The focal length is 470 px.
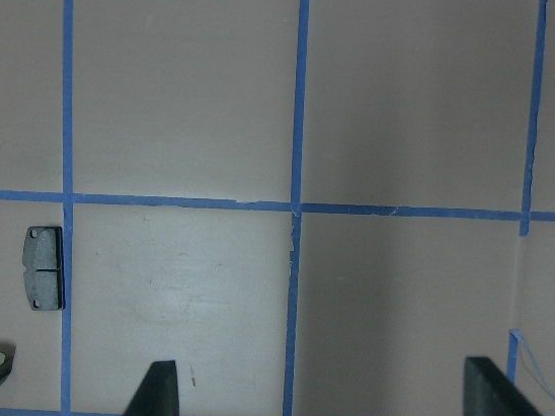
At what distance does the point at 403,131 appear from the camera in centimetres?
48.6

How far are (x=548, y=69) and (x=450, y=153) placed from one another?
133 millimetres

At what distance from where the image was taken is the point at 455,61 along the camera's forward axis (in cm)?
47.8

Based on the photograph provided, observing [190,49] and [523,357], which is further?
[523,357]

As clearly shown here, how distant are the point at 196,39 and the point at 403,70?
215 millimetres

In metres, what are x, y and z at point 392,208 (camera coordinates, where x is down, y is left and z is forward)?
(0.000, -0.122, 0.494)

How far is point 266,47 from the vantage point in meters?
0.48

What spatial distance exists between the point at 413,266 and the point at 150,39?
36.3cm

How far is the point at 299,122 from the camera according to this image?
48.6 centimetres

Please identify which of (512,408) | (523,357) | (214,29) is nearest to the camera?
(512,408)

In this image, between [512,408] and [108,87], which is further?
[108,87]

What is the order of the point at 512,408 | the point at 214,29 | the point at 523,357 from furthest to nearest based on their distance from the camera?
1. the point at 523,357
2. the point at 214,29
3. the point at 512,408

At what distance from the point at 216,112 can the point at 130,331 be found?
0.827ft

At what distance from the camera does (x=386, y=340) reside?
1.670ft

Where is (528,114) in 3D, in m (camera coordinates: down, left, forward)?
(-0.097, -0.262, 0.483)

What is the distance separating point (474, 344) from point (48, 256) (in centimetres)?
46.5

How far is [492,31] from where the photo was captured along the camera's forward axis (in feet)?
1.56

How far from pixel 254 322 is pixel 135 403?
1.295ft

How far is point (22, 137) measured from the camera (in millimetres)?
489

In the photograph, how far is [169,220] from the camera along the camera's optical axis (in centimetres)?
49.7

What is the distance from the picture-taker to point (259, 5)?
1.555ft

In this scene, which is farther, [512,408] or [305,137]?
[305,137]

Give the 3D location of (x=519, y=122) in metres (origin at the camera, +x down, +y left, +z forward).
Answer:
(-0.089, -0.252, 0.484)
